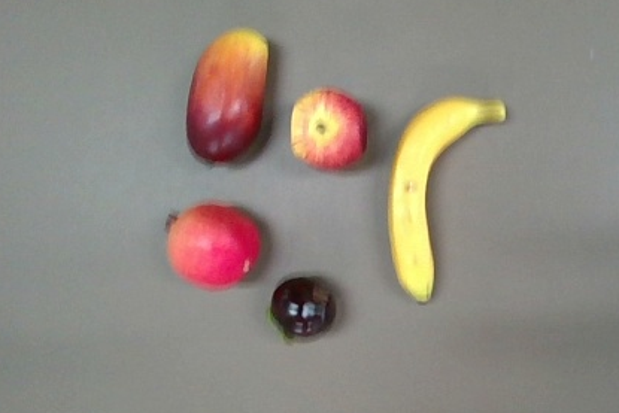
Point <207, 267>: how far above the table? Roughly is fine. ~6 cm
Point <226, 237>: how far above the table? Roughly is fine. ~6 cm
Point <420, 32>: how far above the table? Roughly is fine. ~0 cm
